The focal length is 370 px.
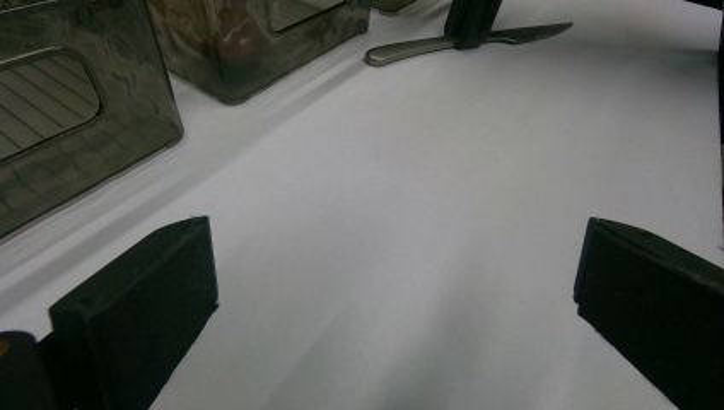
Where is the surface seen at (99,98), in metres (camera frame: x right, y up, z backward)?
(-0.108, 0.044, -0.151)

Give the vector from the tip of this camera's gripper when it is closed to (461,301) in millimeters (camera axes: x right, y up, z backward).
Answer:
(31, -32, -39)

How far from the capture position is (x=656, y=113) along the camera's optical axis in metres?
0.27

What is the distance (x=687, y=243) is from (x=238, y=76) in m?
0.25

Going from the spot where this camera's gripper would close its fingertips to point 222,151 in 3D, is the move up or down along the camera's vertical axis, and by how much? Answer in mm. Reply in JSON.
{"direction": "up", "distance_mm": 36}

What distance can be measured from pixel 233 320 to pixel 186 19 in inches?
6.11

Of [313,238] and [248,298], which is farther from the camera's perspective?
[313,238]

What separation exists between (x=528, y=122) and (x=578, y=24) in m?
0.20

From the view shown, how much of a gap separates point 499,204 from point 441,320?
7.5 centimetres

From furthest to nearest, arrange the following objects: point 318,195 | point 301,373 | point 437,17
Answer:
point 437,17, point 318,195, point 301,373

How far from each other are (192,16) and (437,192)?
6.09 inches

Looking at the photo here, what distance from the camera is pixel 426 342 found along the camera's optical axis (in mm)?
140

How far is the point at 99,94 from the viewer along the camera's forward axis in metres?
0.15

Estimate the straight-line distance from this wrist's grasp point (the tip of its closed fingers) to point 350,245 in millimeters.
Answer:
55

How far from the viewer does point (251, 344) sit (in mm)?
133

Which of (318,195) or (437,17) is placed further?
(437,17)

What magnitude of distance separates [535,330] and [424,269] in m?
0.05

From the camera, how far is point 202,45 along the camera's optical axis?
0.649 ft

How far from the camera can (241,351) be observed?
0.13m

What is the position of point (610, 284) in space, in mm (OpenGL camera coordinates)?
(52, -17, -77)

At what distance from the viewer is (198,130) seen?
0.674 ft

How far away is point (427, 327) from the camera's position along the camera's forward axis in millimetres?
144

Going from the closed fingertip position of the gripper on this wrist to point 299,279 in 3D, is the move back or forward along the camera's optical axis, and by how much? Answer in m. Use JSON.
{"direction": "forward", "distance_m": 0.039}

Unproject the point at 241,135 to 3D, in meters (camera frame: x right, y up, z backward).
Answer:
(-0.067, 0.039, -0.206)

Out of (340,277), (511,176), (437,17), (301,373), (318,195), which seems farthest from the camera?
(437,17)

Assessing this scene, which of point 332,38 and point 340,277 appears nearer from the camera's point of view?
point 340,277

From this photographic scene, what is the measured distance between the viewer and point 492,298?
0.15 meters
